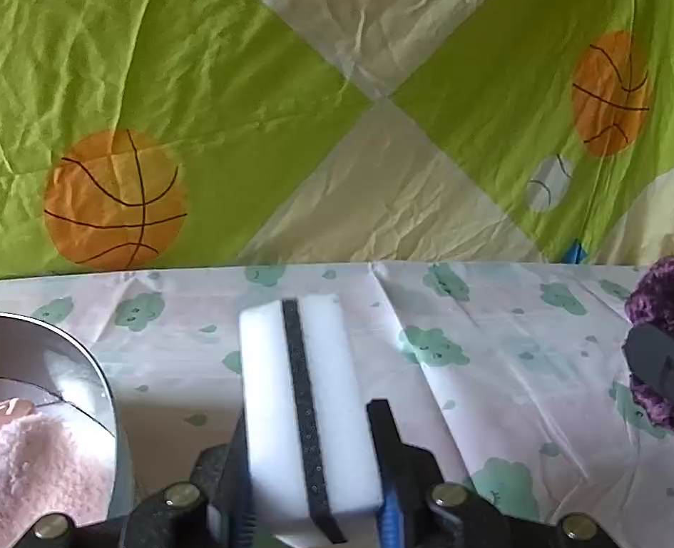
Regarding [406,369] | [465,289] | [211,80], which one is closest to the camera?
[406,369]

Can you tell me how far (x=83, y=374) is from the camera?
0.189 meters

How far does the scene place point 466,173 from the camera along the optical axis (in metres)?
0.441

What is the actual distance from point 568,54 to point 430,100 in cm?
18.6

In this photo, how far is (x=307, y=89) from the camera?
35.6cm

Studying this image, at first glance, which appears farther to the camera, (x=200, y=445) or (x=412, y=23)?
(x=412, y=23)

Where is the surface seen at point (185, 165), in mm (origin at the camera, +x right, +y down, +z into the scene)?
(-134, -99, 364)

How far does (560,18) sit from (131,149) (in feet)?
1.504

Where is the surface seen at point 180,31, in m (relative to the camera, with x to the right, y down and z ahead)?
(-0.127, -0.205, 0.308)

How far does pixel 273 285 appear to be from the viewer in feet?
1.325

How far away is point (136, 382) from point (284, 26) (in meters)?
0.303

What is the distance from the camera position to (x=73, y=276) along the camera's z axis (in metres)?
0.391

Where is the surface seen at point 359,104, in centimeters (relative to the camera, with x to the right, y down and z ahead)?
(2.2, -15.4, 37.6)

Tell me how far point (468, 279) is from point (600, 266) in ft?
0.714

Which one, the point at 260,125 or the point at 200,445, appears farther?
the point at 260,125

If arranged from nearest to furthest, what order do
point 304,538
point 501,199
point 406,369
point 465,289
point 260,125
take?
1. point 304,538
2. point 406,369
3. point 260,125
4. point 465,289
5. point 501,199

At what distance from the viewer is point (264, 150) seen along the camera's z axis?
1.237 ft

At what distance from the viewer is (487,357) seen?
302 mm

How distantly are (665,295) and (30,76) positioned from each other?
1.510 feet

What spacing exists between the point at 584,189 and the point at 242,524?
0.524 meters

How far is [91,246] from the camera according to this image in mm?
382

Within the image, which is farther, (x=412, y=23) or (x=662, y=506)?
(x=412, y=23)

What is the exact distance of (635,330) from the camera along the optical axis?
12.5 centimetres
